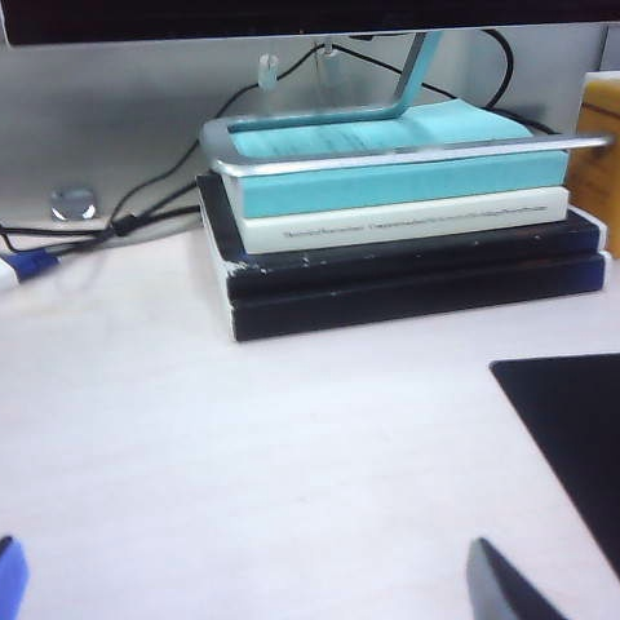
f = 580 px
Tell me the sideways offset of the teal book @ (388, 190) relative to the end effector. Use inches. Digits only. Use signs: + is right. 2.7
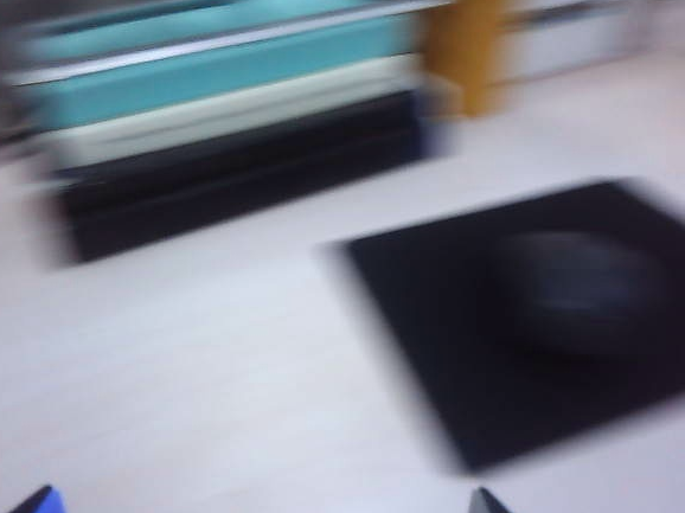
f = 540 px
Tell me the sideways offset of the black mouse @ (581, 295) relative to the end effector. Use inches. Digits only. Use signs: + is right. 5.0
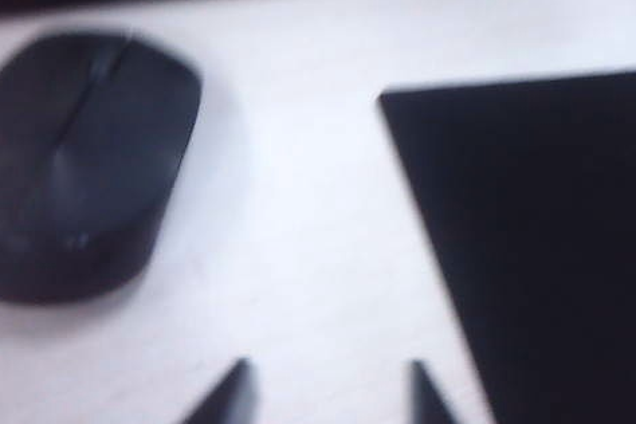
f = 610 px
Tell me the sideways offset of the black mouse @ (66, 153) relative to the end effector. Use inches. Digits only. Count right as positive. -3.1
